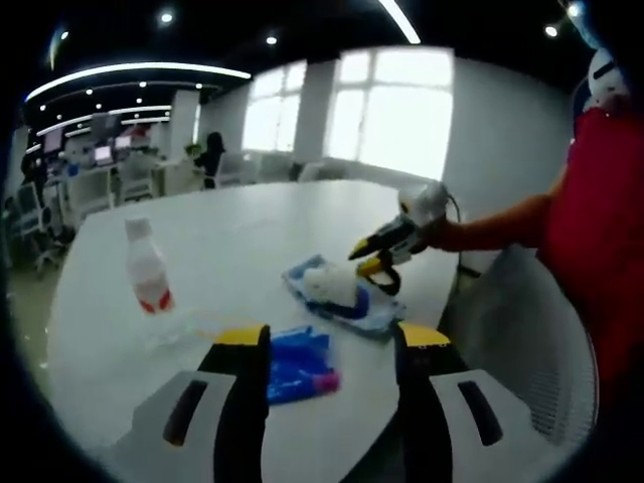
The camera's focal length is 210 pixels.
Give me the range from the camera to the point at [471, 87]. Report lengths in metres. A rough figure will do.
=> 1.56 metres
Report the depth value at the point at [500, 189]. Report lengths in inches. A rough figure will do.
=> 67 inches
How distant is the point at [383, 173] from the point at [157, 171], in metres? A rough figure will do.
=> 3.13 metres
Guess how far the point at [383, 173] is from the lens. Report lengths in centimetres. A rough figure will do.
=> 257 centimetres
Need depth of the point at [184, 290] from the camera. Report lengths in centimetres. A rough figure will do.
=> 31 centimetres
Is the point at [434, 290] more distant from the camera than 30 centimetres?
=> yes
